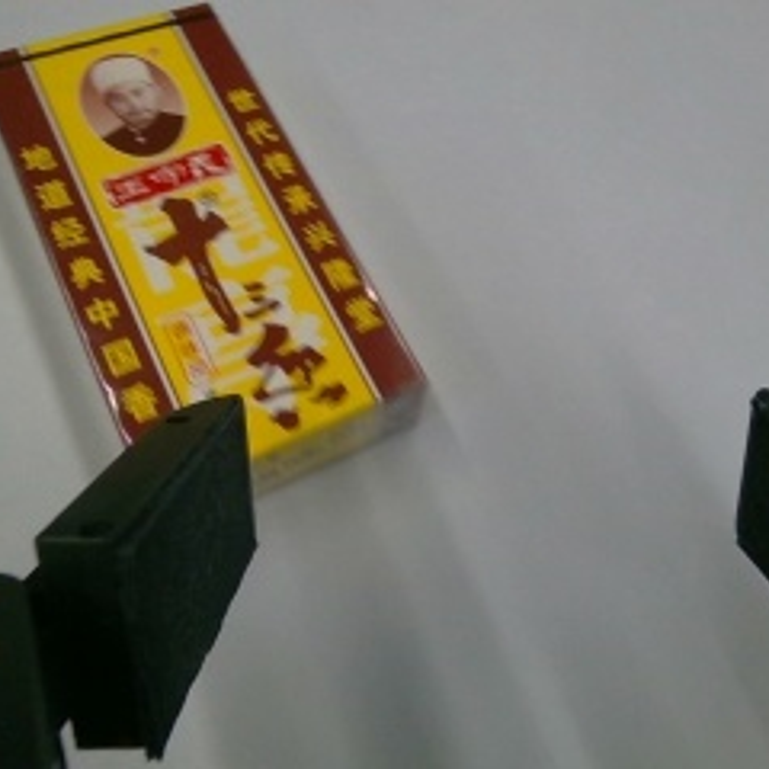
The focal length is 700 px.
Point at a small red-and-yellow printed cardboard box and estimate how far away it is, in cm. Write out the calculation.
Pixel: (219, 293)
Edges: (68, 297), (314, 188)
Span in the image = sqrt((314 - 68)^2 + (297 - 188)^2) = 269 px
True span: about 5.7 cm
Depth = focal length * true span / span in the image = 700 * 5.7 / 269 = 14.8 cm
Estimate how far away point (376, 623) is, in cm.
14.9
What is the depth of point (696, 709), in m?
0.15
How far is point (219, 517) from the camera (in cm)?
8.2
